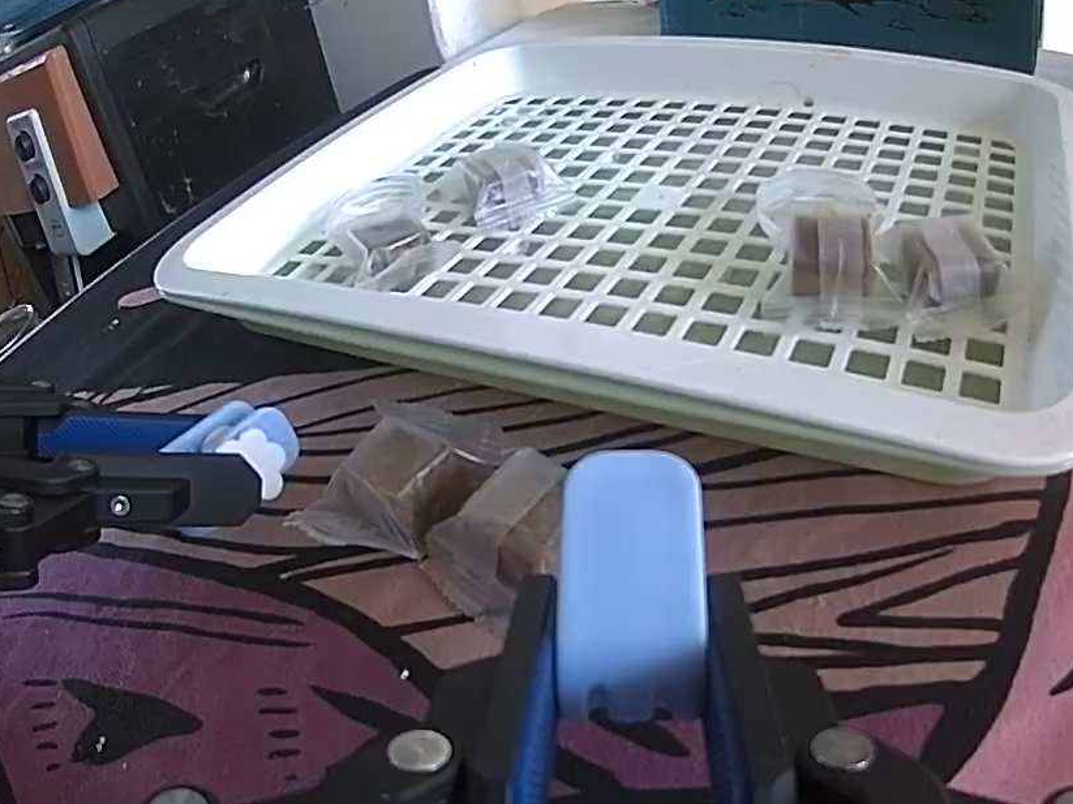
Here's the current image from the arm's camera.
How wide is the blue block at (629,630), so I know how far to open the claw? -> Approx. 0.020 m.
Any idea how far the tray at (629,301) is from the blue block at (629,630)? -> Approx. 0.154 m.
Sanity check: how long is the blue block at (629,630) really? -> Approx. 0.039 m.
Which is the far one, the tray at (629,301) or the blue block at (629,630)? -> The tray.
